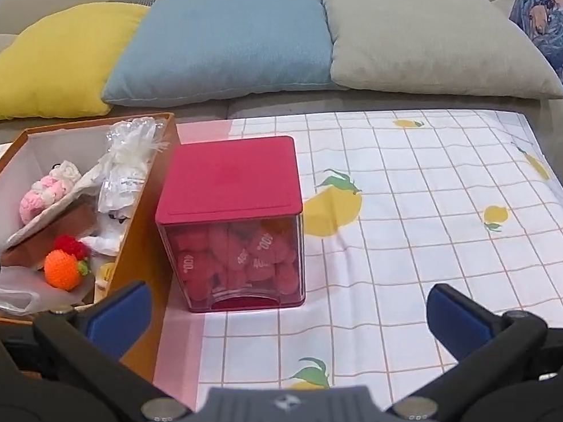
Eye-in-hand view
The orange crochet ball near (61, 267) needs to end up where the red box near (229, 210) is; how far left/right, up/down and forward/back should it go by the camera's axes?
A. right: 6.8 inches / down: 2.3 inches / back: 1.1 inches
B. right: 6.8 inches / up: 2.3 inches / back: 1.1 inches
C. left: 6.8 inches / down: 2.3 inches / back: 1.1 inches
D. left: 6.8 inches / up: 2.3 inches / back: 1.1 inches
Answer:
B
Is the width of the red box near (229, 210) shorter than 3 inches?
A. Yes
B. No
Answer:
B
